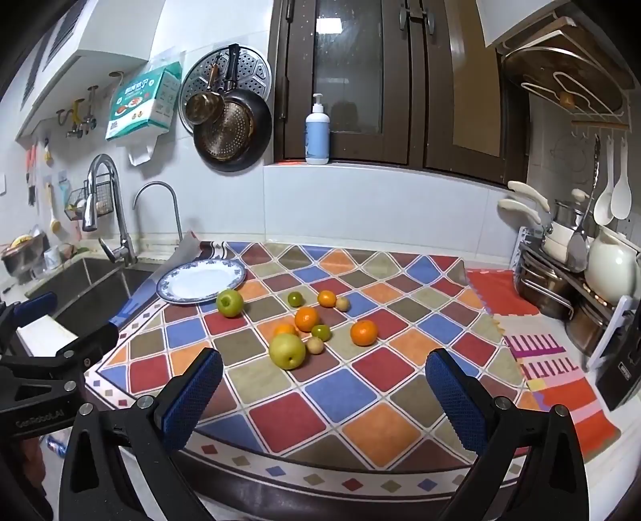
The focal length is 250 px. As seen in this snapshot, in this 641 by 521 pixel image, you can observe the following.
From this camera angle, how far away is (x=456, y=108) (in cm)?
48.4

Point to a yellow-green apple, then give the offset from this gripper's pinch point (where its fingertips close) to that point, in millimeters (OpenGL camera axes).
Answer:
[287, 351], offset (-48, -60, -173)

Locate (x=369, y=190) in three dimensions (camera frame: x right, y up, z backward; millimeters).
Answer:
(110, 206, -564)

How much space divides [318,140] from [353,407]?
0.551m

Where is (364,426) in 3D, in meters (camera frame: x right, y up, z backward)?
(0.046, -0.170, -0.239)

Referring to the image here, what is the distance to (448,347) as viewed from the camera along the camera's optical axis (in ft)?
1.160

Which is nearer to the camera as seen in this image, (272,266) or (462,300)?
(462,300)

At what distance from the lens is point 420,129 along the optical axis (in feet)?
1.739

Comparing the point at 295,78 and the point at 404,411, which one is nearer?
the point at 404,411

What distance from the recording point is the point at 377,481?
17.5cm

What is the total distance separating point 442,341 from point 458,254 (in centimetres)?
33.1

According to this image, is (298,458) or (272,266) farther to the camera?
(272,266)

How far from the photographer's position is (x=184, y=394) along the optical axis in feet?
0.236

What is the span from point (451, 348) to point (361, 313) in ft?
0.569

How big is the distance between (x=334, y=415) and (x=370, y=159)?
0.585 m

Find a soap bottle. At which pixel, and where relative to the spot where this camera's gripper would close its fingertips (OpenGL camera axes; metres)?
(317, 132), offset (-0.015, 0.376, -0.390)

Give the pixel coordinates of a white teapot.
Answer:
[609, 269]

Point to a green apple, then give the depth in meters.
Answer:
[229,303], 0.398 meters

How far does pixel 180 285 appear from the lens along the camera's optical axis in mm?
501

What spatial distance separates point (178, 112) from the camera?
0.498 meters

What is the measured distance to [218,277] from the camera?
0.542 meters
